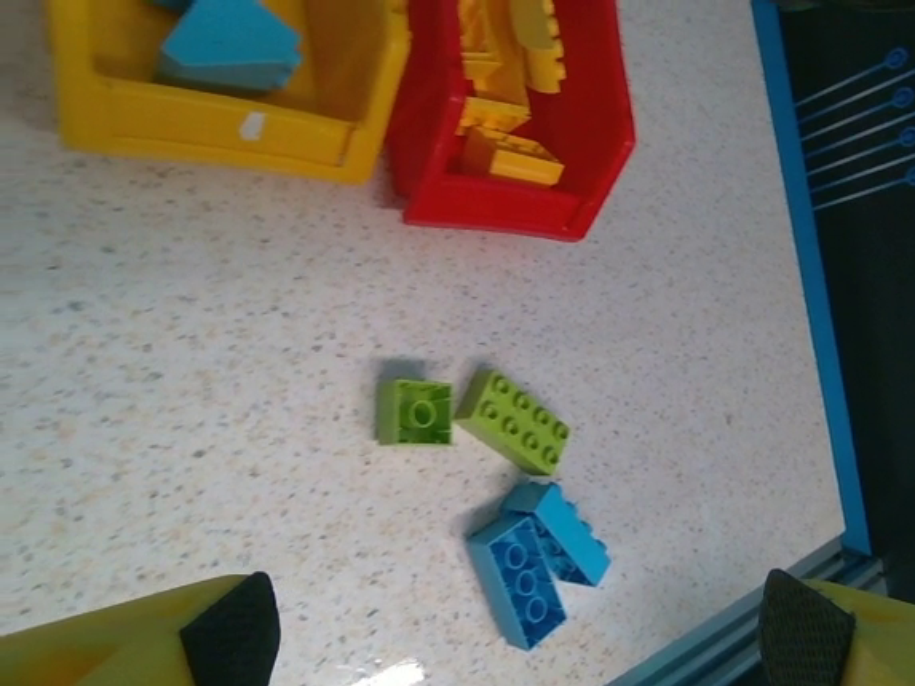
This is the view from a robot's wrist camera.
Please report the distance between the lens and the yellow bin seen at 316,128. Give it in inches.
10 in.
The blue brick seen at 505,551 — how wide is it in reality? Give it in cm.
4 cm.
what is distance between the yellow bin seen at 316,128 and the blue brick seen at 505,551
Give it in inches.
9 in.
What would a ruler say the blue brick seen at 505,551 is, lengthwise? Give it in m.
0.07 m.
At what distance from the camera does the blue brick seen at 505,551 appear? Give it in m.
0.32 m.
